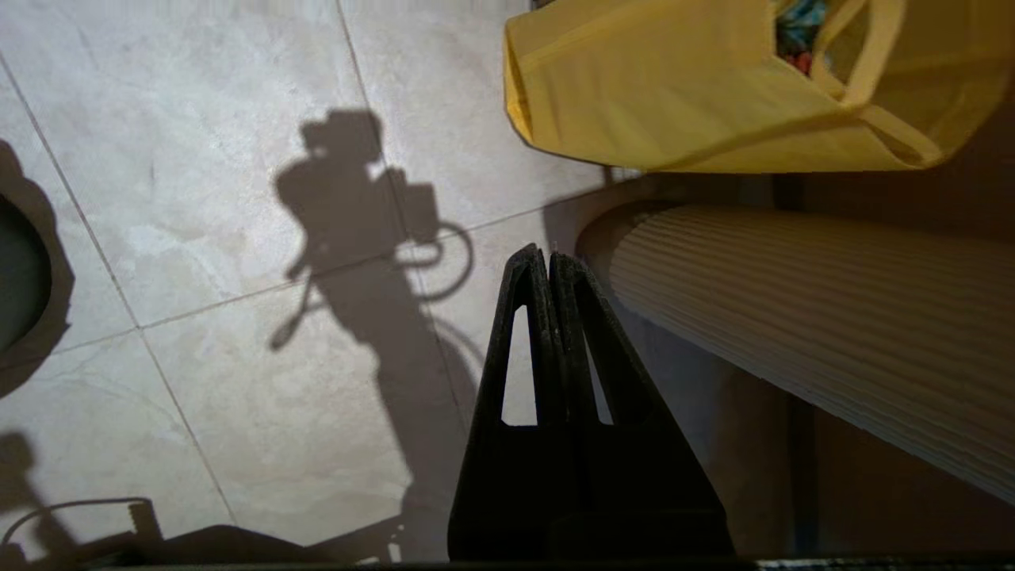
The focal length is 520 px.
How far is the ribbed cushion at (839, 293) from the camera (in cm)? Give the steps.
Physical size ≈ 14.8 cm
Edge pixels: (790, 392), (874, 224)
Apparent size = √((874 - 790)² + (392 - 224)²) = 188 px
Distance from the camera = focal length × physical size / apparent size = 520 × 14.8 / 188 = 40.9 cm
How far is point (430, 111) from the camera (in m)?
0.583
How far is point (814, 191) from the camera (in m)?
0.743
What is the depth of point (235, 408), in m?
0.595
